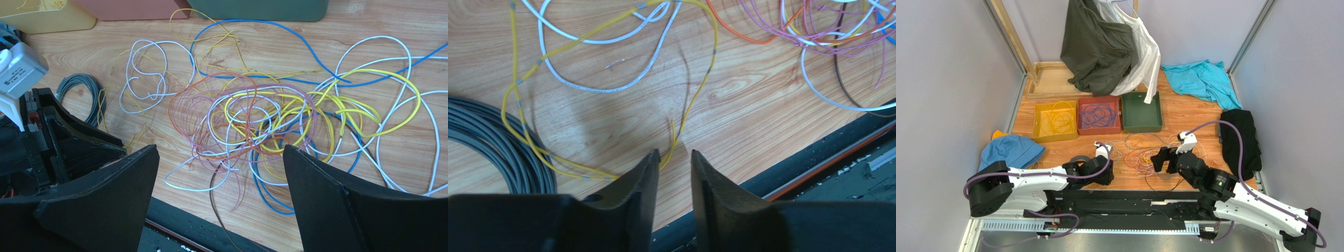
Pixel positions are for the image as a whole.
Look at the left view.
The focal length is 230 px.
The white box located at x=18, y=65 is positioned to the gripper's left.
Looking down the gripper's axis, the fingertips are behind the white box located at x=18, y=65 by 8cm.
